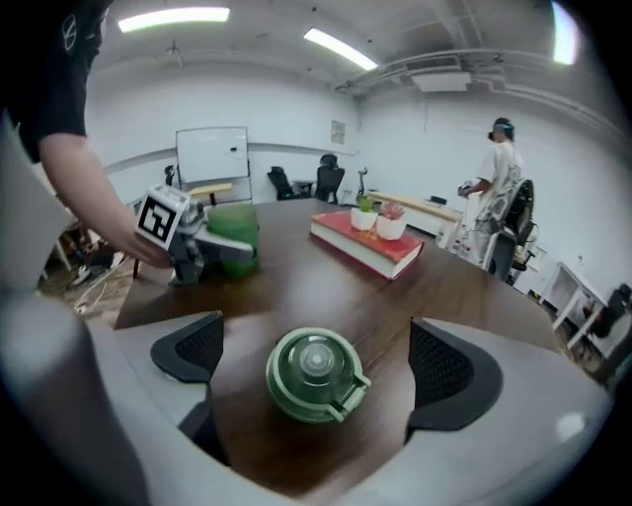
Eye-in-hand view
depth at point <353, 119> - 321.1 centimeters.
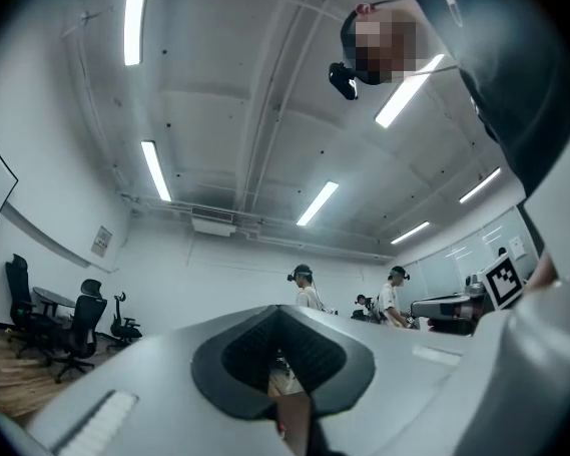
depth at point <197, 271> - 313.4 centimeters.
